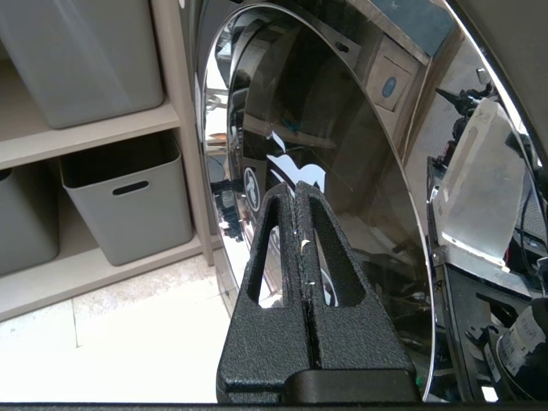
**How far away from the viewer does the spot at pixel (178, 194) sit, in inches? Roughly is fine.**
35 inches from the camera.

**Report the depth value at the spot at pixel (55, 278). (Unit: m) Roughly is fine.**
0.93 metres, roughly.

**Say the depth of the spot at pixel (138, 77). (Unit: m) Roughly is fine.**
About 0.70 metres.

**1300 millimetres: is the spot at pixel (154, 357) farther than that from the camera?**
no

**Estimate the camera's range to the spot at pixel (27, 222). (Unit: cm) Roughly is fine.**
Estimated at 84 centimetres.

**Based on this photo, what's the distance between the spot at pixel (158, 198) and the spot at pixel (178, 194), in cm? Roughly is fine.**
About 5 centimetres, straight-line.

